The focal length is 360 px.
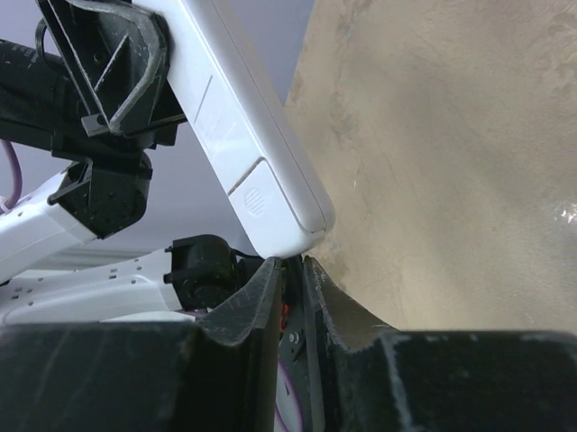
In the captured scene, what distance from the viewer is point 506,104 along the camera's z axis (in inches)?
7.75

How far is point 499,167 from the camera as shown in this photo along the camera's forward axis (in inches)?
7.80

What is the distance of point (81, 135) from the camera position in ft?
0.934

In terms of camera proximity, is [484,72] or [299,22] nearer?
[484,72]

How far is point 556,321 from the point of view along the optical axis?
16.4cm

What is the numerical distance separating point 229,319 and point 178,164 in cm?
61.7

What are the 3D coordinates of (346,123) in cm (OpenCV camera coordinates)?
(5.4, -10.3, 37.4)

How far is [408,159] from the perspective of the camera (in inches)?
10.76

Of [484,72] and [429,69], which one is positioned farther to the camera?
[429,69]

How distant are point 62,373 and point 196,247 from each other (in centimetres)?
40.6

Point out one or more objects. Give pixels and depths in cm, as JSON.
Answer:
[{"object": "remote", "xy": [243, 154], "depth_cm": 12.9}]

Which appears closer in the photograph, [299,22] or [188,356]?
[188,356]

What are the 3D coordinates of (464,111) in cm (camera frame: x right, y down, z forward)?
(10.8, -7.1, 22.5)

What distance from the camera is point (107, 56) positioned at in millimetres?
191

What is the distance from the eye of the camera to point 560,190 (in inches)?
6.56

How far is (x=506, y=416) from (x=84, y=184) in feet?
1.092

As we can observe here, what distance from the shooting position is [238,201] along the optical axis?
0.491ft

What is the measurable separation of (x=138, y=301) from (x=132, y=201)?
0.142 meters
